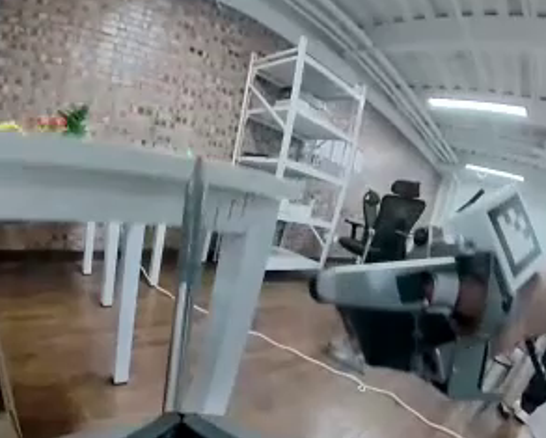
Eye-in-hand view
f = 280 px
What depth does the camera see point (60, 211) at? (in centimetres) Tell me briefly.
Point (60, 211) is at a depth of 20.8cm.
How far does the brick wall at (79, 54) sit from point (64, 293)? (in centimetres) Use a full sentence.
The Euclidean distance from point (64, 293) to the brick wall at (79, 54) measures 162.8cm.
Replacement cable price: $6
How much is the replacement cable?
It's $6.
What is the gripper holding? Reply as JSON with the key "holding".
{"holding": null}
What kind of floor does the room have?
The room has a brown, wood-look floor.
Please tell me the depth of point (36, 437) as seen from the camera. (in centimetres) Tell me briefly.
Point (36, 437) has a depth from the camera of 41.5cm.
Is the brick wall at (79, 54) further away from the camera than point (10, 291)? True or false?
True
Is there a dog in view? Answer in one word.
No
